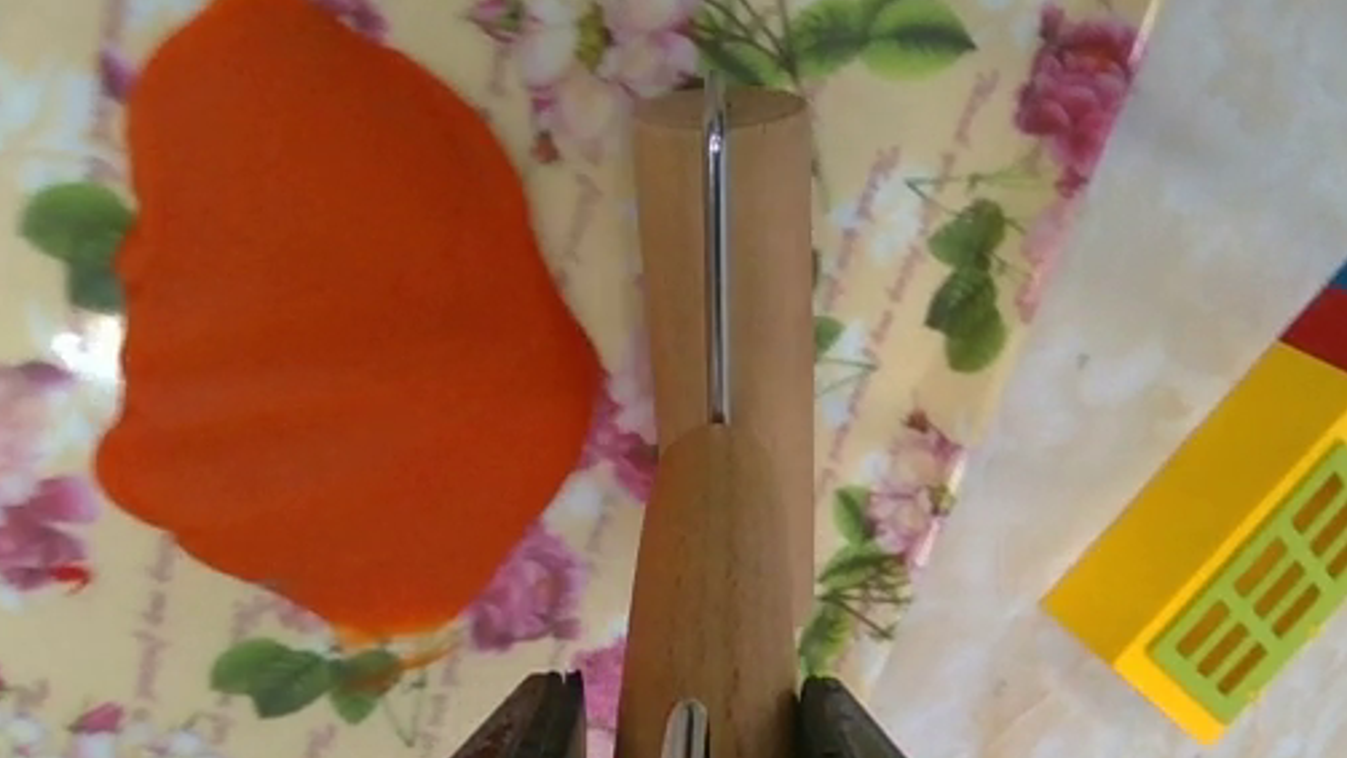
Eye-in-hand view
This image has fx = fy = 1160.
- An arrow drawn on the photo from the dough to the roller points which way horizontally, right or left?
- Right
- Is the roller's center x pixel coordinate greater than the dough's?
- Yes
